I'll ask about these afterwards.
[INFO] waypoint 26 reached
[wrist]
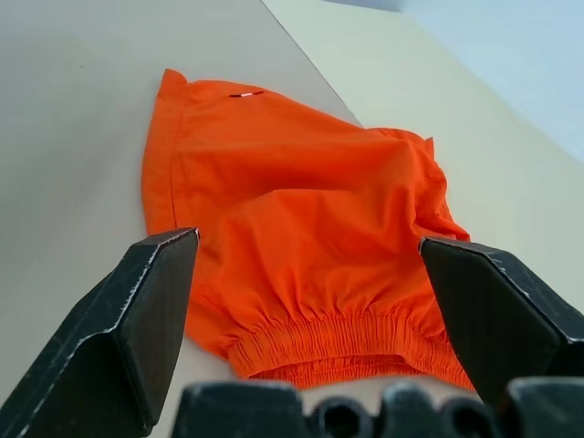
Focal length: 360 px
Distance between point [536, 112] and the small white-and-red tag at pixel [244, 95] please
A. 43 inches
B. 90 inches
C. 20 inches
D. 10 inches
C.

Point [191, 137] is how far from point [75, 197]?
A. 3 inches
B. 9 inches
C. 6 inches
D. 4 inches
D.

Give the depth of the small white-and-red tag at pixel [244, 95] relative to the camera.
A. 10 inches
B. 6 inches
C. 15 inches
C.

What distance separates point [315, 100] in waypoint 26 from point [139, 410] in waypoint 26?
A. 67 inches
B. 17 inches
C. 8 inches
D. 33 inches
B.

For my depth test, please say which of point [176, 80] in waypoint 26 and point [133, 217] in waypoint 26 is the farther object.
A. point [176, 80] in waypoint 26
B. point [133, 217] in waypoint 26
A.

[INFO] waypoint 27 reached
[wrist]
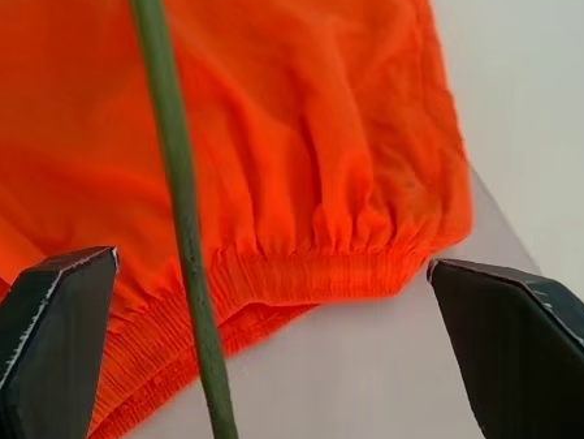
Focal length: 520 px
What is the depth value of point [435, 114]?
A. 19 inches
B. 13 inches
B.

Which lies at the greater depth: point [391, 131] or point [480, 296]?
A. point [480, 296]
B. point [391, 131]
B.

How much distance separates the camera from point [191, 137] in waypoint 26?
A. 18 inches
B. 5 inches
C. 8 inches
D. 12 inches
D.

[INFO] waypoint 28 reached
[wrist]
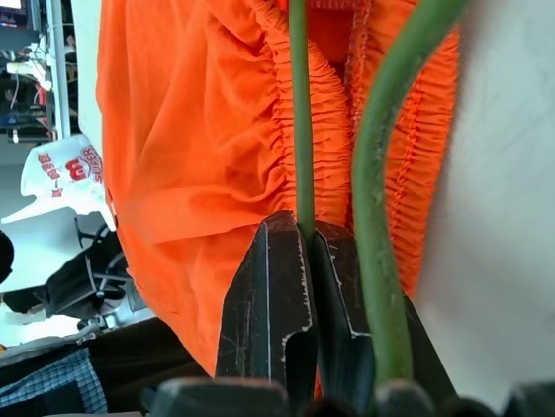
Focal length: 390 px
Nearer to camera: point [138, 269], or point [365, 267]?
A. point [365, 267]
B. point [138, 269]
A.

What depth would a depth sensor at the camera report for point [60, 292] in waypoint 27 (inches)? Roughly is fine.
3 inches

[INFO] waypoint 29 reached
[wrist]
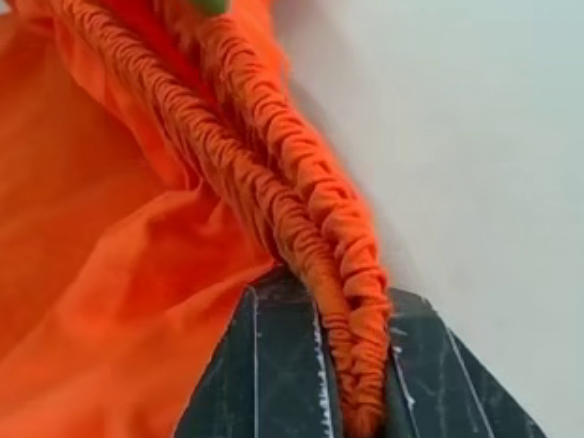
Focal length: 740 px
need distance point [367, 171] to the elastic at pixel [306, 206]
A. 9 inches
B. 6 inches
B.

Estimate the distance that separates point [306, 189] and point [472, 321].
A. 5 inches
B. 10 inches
A.

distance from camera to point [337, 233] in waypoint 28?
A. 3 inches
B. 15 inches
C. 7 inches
A.

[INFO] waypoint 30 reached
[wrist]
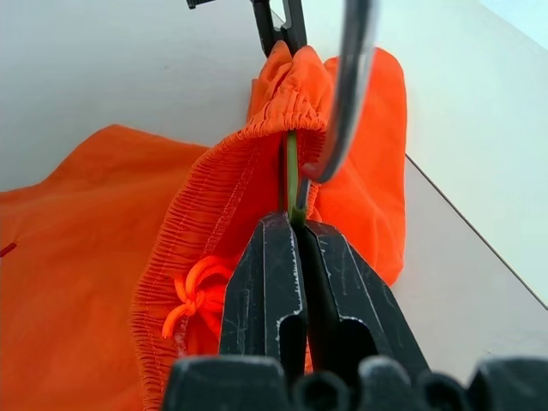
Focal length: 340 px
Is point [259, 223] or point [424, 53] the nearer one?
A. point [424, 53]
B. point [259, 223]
B.

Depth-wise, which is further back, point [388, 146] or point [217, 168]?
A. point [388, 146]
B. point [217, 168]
A.

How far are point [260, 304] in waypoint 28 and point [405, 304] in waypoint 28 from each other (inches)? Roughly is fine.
1 inch

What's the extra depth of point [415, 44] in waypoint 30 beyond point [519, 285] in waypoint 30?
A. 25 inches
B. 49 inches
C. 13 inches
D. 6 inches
D.

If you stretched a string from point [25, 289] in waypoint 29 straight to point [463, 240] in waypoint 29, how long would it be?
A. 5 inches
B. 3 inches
A.

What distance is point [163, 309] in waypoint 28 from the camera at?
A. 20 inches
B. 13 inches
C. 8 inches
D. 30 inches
C.

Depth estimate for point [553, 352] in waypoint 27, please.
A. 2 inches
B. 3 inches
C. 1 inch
B.

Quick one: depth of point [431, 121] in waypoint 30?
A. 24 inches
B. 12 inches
B.

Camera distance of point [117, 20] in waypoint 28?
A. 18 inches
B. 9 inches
B.

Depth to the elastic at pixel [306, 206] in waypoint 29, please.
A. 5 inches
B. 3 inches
B.

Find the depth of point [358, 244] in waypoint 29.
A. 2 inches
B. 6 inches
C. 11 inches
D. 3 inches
D.

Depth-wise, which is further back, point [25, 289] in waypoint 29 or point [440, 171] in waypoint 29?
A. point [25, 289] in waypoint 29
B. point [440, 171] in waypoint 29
B.

